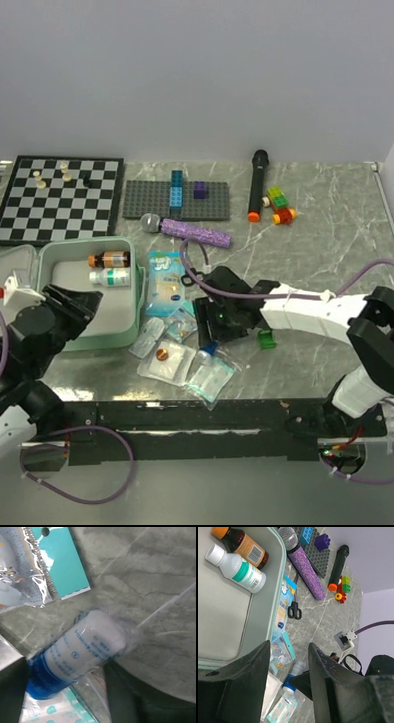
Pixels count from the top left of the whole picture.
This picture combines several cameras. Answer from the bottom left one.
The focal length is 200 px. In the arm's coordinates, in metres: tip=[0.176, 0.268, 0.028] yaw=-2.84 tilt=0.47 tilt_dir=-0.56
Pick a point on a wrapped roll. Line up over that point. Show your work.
Wrapped roll: pixel (77, 653)
Spot straight below the gripper: (66, 661)
Gap right in the image ≈ 0.015 m
Gap up in the image ≈ 0.024 m
Image right, in the arm's axes = (cos(yaw), sin(yaw)) = (cos(-2.84), sin(-2.84)) = (-0.955, -0.297)
Image up, in the arm's axes = (-sin(yaw), cos(yaw)) = (0.297, -0.955)
Move = gap right × image right + gap up × image up = 0.015 × (-0.955, -0.297) + 0.024 × (0.297, -0.955) = (-0.007, -0.027) m
Target = tip + move = (0.176, 0.268) + (-0.007, -0.027) = (0.169, 0.241) m
Length of the move = √((-0.007)² + (-0.027)²) = 0.028 m
Lined up already (within 0.02 m)? 0.028 ≥ 0.02, so no
